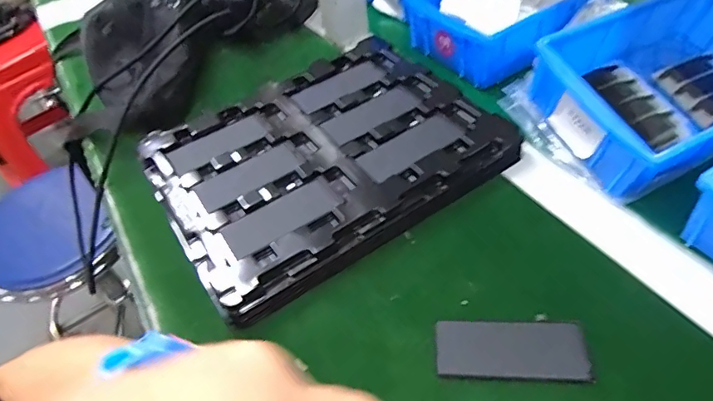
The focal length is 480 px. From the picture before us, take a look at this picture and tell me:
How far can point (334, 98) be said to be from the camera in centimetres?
47.8

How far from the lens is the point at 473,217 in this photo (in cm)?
39.2

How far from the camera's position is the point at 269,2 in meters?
0.560

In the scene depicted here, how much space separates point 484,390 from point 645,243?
0.177m

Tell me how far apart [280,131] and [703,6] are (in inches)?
15.81

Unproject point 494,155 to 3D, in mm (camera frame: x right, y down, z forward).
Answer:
(115, -37, 405)

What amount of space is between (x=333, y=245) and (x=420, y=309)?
77 millimetres

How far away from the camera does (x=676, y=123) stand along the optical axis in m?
0.388

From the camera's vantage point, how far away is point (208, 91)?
1.699 ft

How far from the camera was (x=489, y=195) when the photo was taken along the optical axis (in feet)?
1.329

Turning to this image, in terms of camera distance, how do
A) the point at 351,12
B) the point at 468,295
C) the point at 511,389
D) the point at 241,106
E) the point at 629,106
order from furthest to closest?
the point at 351,12, the point at 241,106, the point at 629,106, the point at 468,295, the point at 511,389

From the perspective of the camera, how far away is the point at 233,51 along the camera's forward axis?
54.5cm

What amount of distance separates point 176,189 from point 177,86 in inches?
5.69

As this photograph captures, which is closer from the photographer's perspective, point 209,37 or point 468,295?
point 468,295

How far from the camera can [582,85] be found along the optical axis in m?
0.371

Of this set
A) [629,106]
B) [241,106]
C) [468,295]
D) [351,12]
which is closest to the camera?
[468,295]

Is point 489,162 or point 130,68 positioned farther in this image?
point 130,68

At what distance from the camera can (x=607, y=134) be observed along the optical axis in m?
0.371

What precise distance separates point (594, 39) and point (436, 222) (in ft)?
0.679

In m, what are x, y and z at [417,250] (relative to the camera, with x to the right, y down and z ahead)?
(0.047, 0.039, 0.374)

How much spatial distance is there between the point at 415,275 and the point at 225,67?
330 mm

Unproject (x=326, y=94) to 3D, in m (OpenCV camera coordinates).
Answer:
(-0.030, -0.105, 0.480)

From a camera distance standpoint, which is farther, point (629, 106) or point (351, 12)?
point (351, 12)
